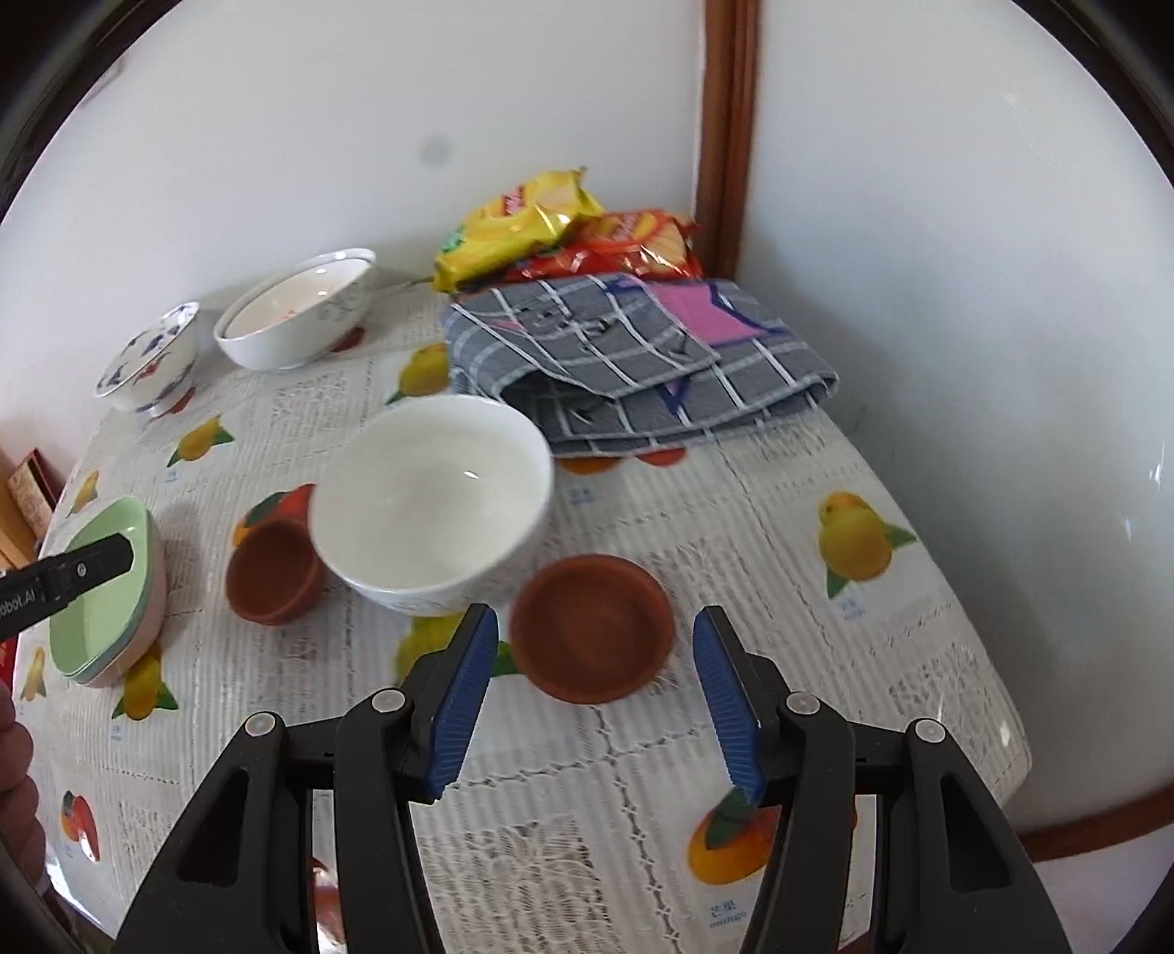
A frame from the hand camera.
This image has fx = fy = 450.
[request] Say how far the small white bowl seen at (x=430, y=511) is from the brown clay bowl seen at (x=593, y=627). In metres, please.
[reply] Close to 0.117m.
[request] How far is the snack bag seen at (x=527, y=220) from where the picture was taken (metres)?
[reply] The snack bag seen at (x=527, y=220) sits about 0.369m away.
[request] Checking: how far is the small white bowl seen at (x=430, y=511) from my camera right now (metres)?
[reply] Roughly 0.249m from the viewpoint.
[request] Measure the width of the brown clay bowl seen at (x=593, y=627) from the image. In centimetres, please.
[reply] 7.1cm or so.
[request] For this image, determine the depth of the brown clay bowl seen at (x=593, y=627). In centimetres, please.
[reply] 20.2cm from the camera.
